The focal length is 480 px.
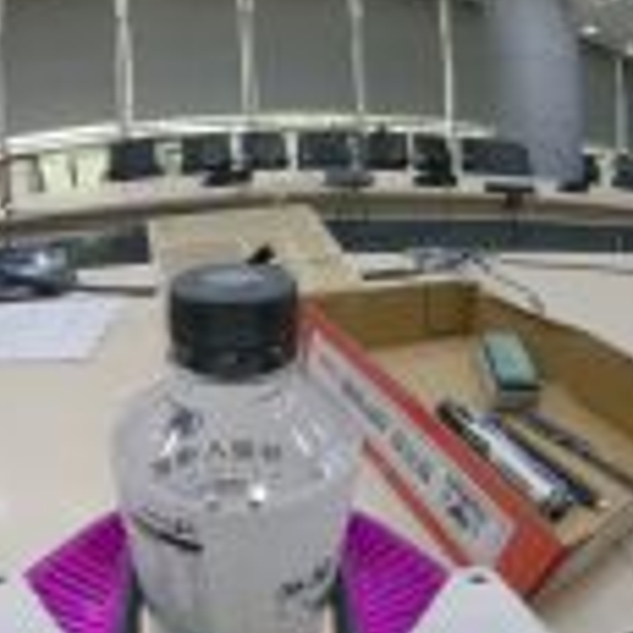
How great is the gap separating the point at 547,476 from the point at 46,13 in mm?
5481

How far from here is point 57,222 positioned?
1.672 m

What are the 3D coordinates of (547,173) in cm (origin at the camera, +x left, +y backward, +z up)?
(-219.8, -396.1, 130.6)

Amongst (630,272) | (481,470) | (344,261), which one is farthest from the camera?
(630,272)

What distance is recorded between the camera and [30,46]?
3707mm

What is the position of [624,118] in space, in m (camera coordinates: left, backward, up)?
(-5.214, -6.066, 3.164)

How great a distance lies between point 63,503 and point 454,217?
193.1 cm

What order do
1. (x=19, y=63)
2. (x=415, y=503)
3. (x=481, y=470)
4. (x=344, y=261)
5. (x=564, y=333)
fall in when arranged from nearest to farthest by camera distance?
1. (x=481, y=470)
2. (x=415, y=503)
3. (x=564, y=333)
4. (x=344, y=261)
5. (x=19, y=63)

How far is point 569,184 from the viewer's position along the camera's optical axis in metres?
2.348

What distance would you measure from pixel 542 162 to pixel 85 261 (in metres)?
3.944

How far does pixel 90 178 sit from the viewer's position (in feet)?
14.468

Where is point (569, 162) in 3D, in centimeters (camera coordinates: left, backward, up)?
(-245.3, -391.3, 142.8)

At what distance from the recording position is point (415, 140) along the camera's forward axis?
5.314 metres

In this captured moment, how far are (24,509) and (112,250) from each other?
1.664 metres

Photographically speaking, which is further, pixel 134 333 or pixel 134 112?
pixel 134 112

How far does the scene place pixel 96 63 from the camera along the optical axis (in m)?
4.072

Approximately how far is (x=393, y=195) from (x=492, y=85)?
3.241 meters

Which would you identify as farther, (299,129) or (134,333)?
(299,129)

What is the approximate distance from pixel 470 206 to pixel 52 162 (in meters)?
4.142

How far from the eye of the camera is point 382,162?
4.961 metres

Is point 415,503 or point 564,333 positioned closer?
point 415,503

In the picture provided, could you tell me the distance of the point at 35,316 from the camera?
1.933ft

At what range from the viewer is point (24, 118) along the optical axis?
3.959 m
